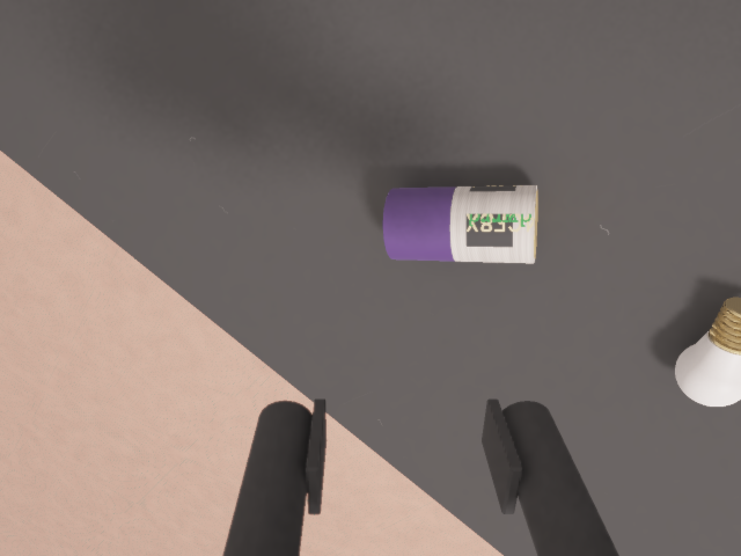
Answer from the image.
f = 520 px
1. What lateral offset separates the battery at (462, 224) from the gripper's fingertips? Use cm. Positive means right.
2.4
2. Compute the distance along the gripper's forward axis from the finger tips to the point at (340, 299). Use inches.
4.7
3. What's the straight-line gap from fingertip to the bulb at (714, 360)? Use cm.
12.4
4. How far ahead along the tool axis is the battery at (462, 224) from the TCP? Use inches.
2.9
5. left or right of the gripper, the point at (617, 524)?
right
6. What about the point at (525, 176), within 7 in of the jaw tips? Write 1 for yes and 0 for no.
1
